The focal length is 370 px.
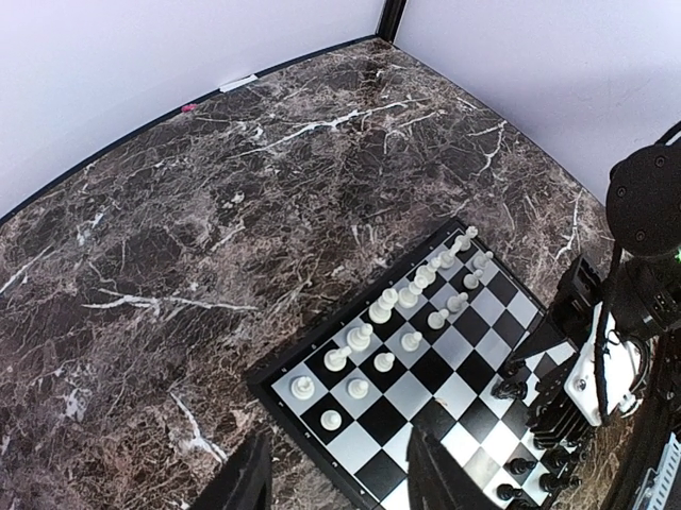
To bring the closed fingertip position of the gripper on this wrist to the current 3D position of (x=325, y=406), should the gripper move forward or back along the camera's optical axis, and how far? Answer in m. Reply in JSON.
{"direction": "forward", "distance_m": 0.179}

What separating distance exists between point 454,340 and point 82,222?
39.8cm

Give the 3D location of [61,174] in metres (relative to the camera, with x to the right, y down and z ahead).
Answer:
(-0.346, -0.105, 0.372)

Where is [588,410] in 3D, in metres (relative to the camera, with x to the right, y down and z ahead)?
(0.143, 0.086, 0.155)

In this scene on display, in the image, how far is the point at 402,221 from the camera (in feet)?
1.300

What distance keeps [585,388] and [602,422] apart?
0.083 ft

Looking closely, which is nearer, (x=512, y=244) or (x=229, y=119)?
(x=512, y=244)

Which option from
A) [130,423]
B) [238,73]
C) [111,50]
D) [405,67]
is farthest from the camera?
[405,67]

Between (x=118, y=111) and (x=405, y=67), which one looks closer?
(x=118, y=111)

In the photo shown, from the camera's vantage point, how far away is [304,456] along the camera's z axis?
26.4 cm

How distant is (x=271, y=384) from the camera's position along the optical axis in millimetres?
274

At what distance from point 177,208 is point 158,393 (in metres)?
0.189

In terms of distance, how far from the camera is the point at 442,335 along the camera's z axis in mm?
317

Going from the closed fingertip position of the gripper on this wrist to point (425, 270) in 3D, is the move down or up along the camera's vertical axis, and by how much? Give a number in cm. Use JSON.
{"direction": "up", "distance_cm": 4.1}

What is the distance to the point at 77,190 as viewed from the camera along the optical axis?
34.8 cm

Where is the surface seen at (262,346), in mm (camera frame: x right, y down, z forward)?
(-59, 78, 304)

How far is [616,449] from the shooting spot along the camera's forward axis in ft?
0.955

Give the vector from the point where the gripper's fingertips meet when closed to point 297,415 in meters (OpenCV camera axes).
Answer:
(-0.029, 0.070, 0.172)

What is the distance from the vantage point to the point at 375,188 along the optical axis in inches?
16.32

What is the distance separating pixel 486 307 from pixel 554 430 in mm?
188

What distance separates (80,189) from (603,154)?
78.6cm

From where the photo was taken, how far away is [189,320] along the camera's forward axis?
11.99 inches

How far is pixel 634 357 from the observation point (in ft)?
0.566

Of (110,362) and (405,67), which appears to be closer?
(110,362)

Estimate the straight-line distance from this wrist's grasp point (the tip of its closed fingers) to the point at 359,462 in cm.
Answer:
19.3

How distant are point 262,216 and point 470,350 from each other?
9.61 inches

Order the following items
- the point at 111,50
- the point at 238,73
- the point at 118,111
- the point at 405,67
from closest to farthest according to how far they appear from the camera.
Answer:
1. the point at 111,50
2. the point at 118,111
3. the point at 238,73
4. the point at 405,67
